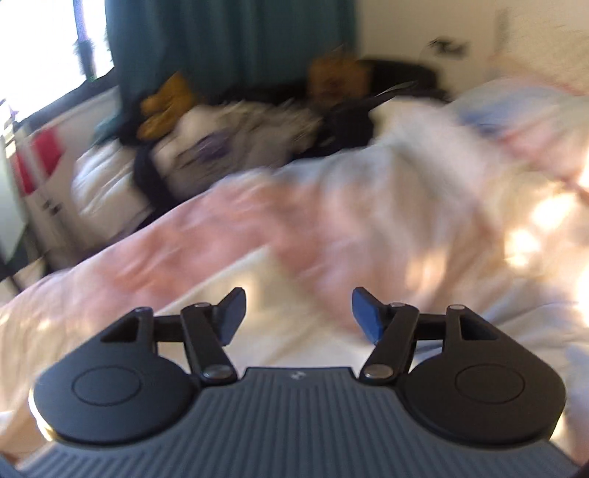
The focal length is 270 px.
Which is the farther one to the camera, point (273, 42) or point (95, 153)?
point (273, 42)

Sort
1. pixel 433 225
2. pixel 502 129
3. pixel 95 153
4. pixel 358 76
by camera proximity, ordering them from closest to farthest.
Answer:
pixel 433 225 → pixel 502 129 → pixel 95 153 → pixel 358 76

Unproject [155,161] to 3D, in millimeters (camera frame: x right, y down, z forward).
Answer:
(-478, -225, 799)

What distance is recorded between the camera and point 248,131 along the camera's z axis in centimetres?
91.6

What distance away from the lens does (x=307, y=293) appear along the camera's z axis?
0.946 ft

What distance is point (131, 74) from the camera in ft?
2.935

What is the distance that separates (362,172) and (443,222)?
142mm

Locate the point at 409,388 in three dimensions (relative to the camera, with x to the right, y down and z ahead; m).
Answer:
(0.024, 0.035, 0.049)

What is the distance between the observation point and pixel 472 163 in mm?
405

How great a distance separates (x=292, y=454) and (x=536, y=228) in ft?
1.422

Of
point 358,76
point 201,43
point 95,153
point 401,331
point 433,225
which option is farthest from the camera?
point 358,76

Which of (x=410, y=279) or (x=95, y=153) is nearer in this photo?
(x=410, y=279)

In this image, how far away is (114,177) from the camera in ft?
2.511

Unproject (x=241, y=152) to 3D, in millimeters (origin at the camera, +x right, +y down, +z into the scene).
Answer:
(-207, -273, 920)

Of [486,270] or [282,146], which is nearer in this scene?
[486,270]

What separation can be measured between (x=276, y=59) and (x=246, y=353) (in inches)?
60.02

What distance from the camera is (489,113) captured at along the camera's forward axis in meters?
0.499

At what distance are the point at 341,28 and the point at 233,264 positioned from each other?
68.73 inches

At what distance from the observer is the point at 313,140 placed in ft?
3.529

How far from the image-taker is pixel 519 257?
0.295m

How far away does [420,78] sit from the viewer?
1151mm

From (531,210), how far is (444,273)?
0.195 meters

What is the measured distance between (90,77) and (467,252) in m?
1.697
